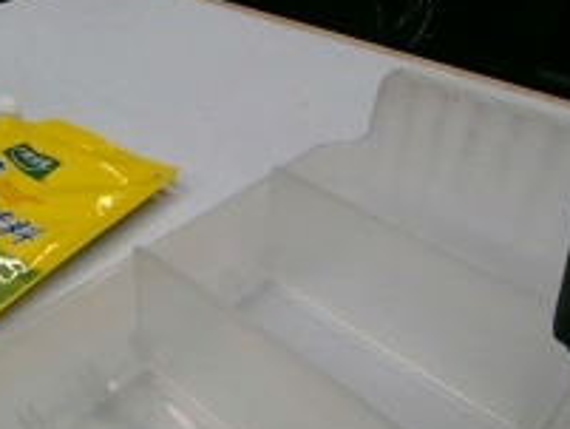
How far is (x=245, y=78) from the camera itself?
472 mm

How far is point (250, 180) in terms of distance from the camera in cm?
35.8

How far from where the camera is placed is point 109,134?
1.291 feet

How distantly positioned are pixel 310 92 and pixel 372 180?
180 millimetres

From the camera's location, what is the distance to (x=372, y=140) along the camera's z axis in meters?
0.288

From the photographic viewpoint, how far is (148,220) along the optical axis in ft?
1.063

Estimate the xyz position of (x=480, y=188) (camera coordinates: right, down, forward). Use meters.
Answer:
(0.079, -0.011, 0.266)

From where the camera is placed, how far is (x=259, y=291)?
0.932 ft

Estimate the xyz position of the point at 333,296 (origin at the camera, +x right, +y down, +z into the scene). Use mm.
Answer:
(20, 35, 269)

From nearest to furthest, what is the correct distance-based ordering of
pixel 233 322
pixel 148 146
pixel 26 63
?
1. pixel 233 322
2. pixel 148 146
3. pixel 26 63

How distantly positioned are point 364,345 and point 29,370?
0.134 m

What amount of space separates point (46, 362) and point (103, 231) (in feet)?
0.351

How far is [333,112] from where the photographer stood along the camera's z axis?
0.434 m

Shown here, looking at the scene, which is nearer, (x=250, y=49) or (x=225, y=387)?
(x=225, y=387)

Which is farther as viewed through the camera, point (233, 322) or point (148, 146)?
point (148, 146)

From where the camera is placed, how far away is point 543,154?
0.807ft

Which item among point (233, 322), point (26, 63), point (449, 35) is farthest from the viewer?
point (449, 35)

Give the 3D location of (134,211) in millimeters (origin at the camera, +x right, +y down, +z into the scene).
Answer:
(-82, -2, 329)

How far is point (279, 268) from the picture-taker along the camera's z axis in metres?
0.285

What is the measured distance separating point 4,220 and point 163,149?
0.119 metres

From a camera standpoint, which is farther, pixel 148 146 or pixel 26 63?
pixel 26 63

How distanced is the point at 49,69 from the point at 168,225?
23.1cm

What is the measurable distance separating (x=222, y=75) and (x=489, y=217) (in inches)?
10.64
